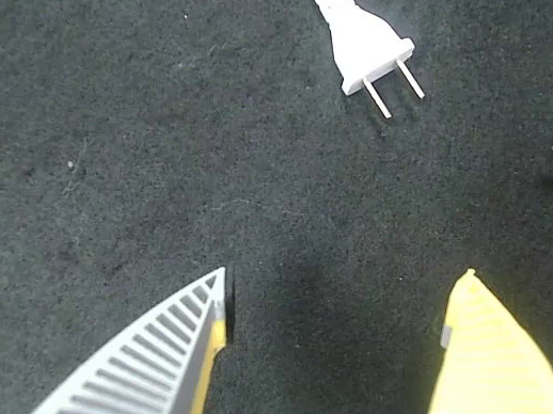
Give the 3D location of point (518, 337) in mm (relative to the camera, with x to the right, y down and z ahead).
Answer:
(51, 28, 105)

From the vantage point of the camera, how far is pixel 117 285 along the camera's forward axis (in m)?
0.155

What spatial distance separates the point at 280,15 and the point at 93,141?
0.076 metres

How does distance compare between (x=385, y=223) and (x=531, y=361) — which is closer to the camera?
(x=531, y=361)

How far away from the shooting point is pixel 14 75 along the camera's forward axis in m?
0.159

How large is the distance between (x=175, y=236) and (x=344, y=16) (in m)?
0.090

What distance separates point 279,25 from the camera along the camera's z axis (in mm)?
165

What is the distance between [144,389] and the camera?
87 millimetres

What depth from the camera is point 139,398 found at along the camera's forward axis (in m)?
0.085

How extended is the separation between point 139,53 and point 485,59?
117mm

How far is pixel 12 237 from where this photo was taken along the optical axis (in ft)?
0.506

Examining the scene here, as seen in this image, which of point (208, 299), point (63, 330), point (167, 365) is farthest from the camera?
point (63, 330)

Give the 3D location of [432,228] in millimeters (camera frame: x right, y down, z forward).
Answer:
(51, 7, 163)

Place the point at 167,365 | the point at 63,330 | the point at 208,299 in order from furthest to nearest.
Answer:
1. the point at 63,330
2. the point at 208,299
3. the point at 167,365

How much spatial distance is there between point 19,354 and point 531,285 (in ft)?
0.546

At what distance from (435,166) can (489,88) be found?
3.3 centimetres

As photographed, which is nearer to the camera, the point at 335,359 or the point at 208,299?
the point at 208,299

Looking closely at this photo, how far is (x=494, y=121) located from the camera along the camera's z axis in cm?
16.7

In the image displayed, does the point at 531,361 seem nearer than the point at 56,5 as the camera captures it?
Yes

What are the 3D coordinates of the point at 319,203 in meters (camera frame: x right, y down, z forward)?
(0.014, -0.001, 0.161)

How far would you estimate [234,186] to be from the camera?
160 mm

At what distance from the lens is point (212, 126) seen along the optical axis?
0.161 m

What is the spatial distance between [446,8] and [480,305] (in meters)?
0.105
